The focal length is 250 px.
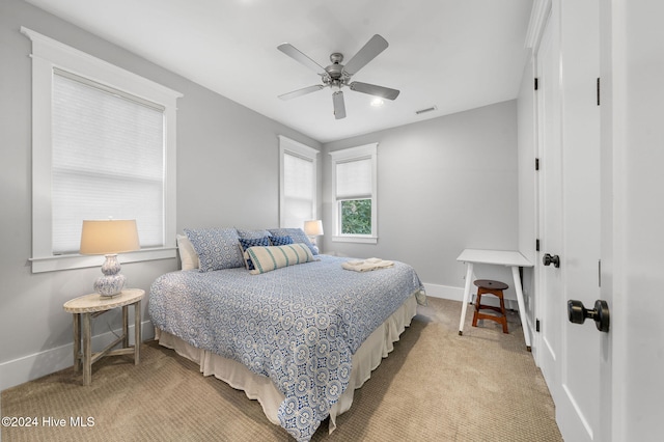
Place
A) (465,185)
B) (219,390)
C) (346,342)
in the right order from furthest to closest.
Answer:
(465,185), (219,390), (346,342)

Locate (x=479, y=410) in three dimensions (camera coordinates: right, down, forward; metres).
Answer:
(0.95, 1.22, 1.58)

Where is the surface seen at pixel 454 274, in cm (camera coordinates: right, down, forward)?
(185, 80, 371)

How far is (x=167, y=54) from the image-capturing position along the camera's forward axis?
2.44 meters

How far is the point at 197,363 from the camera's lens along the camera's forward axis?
6.94ft

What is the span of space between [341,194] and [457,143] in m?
2.13

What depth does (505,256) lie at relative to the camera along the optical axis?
2770mm

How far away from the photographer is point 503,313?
263 cm

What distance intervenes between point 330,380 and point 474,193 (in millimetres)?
3286

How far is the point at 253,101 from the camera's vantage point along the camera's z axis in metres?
3.35

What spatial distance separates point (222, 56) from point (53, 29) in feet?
4.11

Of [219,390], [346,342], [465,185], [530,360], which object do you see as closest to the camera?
[346,342]

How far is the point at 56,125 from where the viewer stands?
79.0 inches

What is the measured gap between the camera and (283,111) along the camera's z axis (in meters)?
3.64

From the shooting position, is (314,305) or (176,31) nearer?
(314,305)

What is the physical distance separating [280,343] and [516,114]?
3.93 m

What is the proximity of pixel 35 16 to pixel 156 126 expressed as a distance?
1.01m

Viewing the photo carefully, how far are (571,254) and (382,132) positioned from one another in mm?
3538

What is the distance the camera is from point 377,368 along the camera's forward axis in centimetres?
204

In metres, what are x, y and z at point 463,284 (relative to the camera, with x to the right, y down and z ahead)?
(1.93, 0.94, 3.62)

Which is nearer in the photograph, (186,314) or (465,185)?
(186,314)

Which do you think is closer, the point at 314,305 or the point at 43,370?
the point at 314,305

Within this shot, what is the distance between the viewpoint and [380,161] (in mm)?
4352
